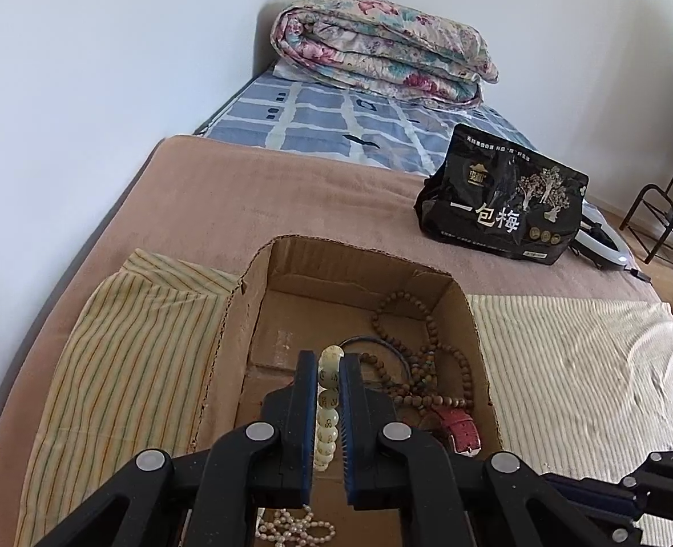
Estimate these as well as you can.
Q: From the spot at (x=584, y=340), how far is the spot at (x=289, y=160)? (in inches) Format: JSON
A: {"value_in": 19.3}
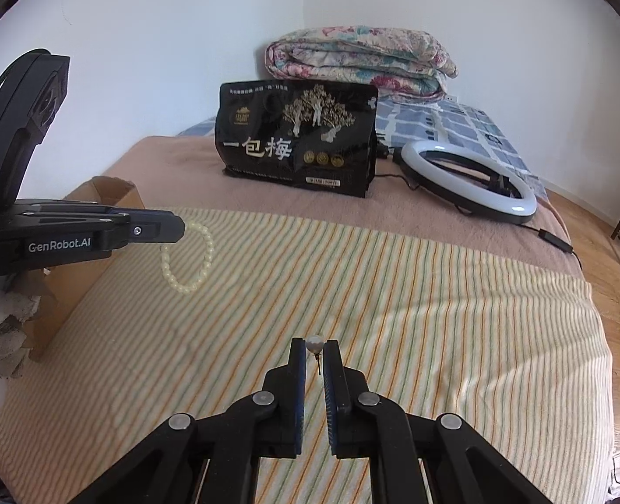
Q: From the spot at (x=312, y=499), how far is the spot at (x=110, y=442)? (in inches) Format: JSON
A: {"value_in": 6.4}
